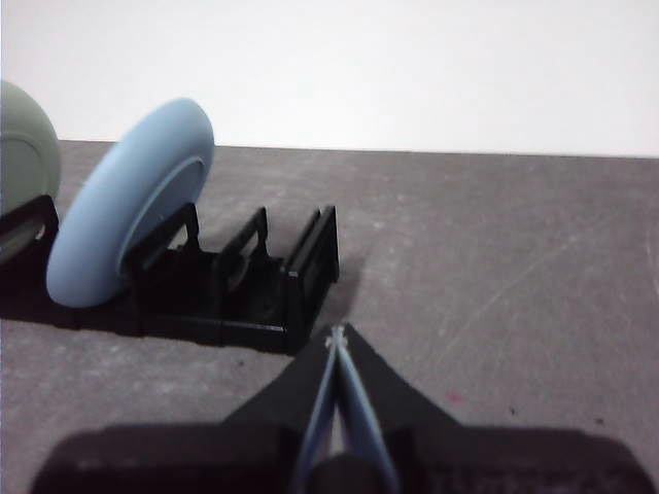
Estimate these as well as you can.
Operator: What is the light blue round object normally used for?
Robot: It is normally used for serving or eating food.
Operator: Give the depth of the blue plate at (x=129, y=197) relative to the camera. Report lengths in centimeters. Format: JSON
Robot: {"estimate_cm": 31.5}
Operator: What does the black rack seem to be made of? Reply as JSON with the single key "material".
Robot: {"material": "plastic"}
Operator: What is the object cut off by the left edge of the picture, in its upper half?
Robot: It is a pale green plate standing on its edge.
